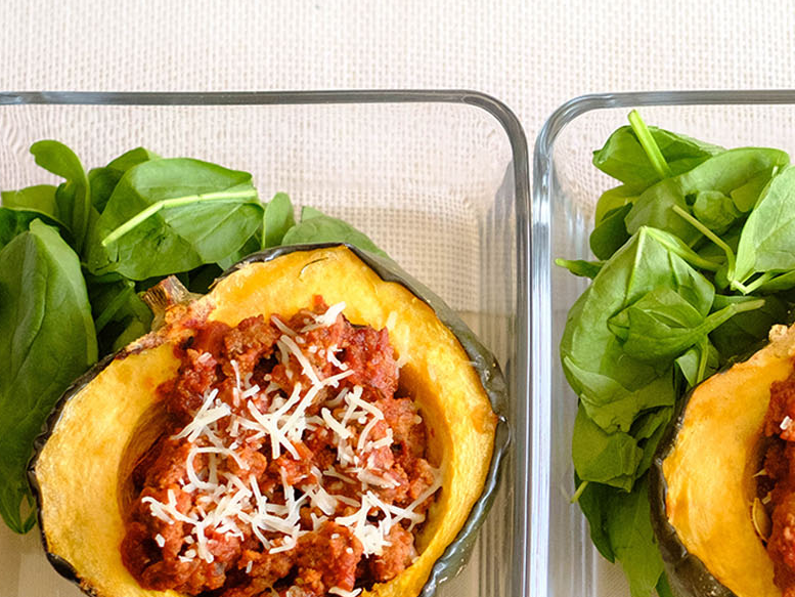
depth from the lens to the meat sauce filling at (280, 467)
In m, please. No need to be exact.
~0.44 m

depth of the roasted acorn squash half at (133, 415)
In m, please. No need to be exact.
~0.45 m

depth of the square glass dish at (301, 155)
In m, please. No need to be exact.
~0.53 m

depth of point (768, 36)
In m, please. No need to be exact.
~0.55 m

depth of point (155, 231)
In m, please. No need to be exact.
~0.49 m

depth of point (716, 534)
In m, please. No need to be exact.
~0.44 m

